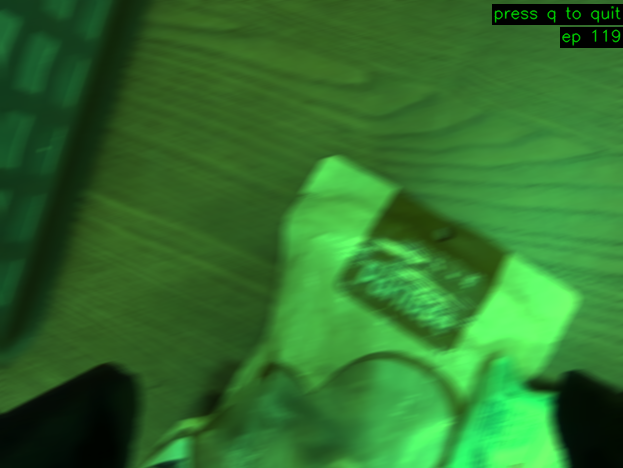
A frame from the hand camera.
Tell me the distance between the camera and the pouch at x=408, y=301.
In this image, the depth of the pouch at x=408, y=301 is roughly 22 cm.
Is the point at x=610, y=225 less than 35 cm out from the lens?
Yes
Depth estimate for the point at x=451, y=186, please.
In camera coordinates, the point at x=451, y=186 has a depth of 24 cm.
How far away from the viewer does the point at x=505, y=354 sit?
The scene depth at the point at x=505, y=354 is 22 cm.
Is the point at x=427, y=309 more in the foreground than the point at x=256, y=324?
Yes
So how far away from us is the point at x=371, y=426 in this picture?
The camera is separated from the point at x=371, y=426 by 22 cm.
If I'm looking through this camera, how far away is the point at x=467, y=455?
The point at x=467, y=455 is at a depth of 21 cm.
